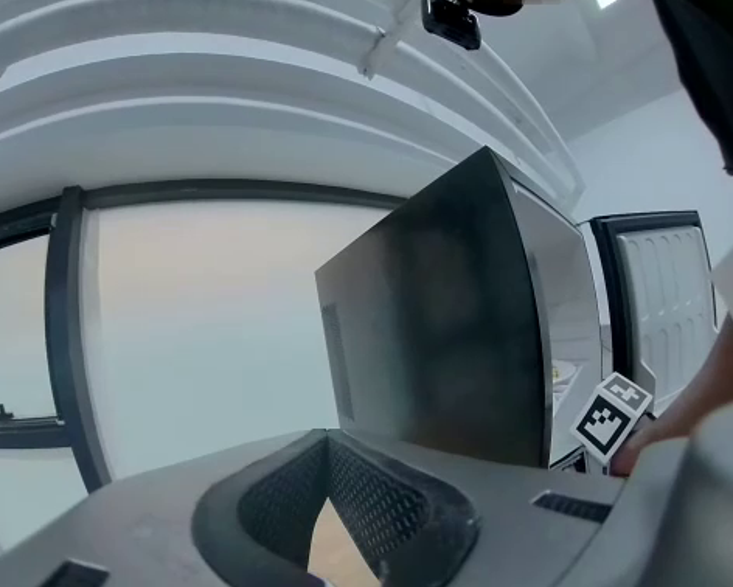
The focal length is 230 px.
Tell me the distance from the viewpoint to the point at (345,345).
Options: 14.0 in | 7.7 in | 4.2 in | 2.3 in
14.0 in

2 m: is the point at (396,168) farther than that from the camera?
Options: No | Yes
No

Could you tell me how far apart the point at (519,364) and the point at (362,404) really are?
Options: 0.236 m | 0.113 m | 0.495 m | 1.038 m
0.236 m

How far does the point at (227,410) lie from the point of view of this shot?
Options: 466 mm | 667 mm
667 mm

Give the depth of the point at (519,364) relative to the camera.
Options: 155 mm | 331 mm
155 mm

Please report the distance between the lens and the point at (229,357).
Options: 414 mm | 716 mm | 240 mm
716 mm

